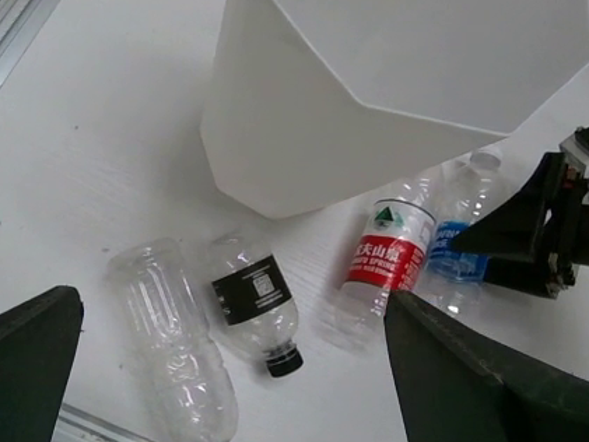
(1) Tell me if the spot at pixel [97, 293] is beyond 8in from the camera.
Solution: Yes.
(2) Compute the depth of the spot at pixel [330, 267] in camera coordinates. Measure in inches.
Solution: Roughly 21.9in.
(3) Camera-to-spot at pixel [202, 93] range in inches?
Solution: Roughly 21.9in.
(4) what is distance of the spot at pixel [41, 136] to the camera
Measure in inches.
Solution: Roughly 19.4in.
